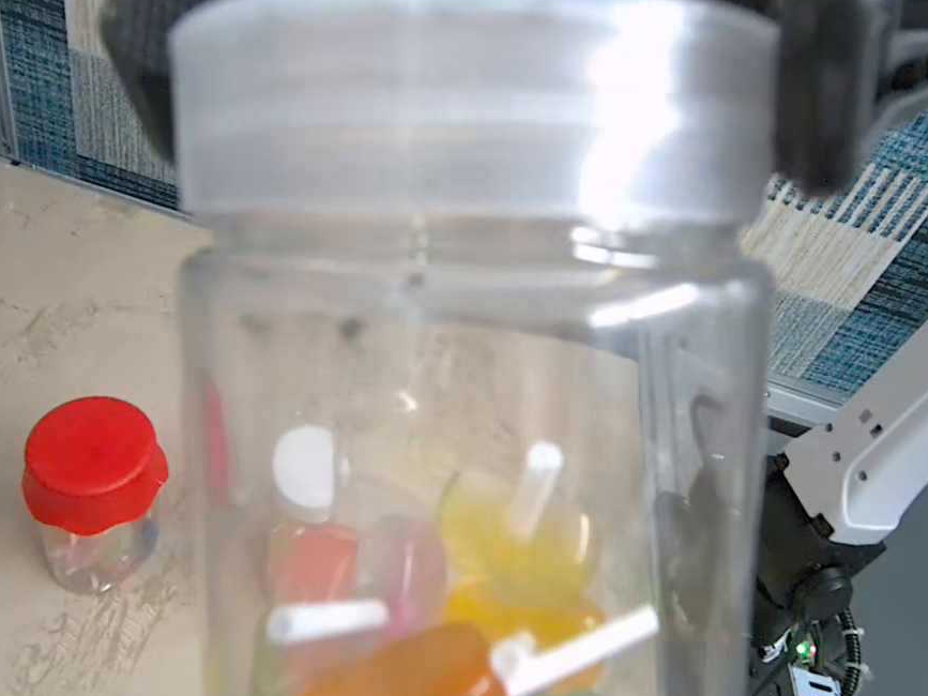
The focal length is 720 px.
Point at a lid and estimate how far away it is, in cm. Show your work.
Location: (93, 450)
Edges: (67, 402), (112, 526)
Size in pixels = √((112 - 67)² + (526 - 402)²) = 132 px
True size ≈ 7.1 cm
Depth = focal length × true size / size in pixels = 720 × 7.1 / 132 = 38.7 cm
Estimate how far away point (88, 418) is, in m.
0.403
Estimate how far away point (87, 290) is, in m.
0.608
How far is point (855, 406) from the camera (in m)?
0.418
